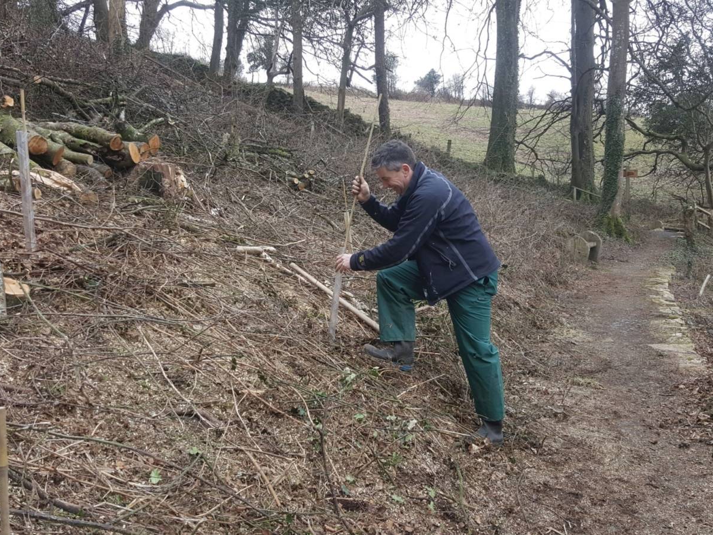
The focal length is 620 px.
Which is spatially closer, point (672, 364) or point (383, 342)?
point (383, 342)

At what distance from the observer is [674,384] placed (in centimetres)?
570

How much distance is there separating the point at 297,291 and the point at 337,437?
2.13 m

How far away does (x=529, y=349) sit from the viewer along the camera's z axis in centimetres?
658

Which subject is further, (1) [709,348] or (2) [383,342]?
(1) [709,348]

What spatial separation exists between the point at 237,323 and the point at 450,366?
5.73 feet

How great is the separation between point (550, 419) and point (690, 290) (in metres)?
7.02

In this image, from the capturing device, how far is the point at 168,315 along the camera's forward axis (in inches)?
170

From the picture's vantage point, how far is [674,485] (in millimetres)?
3917

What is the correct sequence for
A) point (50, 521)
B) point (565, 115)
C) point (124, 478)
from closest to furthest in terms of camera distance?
point (50, 521), point (124, 478), point (565, 115)

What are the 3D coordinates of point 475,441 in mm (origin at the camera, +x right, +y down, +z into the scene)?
(790, 1151, 4105)

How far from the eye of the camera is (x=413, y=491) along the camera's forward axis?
342 cm

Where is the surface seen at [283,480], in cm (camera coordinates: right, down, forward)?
(-36, 104, 307)

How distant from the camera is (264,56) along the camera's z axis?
17469 millimetres

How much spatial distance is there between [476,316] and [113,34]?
9.86 m

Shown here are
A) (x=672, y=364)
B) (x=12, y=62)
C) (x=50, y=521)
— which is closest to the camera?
(x=50, y=521)

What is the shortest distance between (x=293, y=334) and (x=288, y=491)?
1595 mm

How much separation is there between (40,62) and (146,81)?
1.73 metres

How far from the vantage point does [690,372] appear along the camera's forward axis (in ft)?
19.5

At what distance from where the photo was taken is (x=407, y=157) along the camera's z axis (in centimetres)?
412

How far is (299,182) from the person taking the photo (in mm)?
9066

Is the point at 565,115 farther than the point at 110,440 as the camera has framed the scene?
Yes

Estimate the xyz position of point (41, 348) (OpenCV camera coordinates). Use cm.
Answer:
(-172, 44, 344)
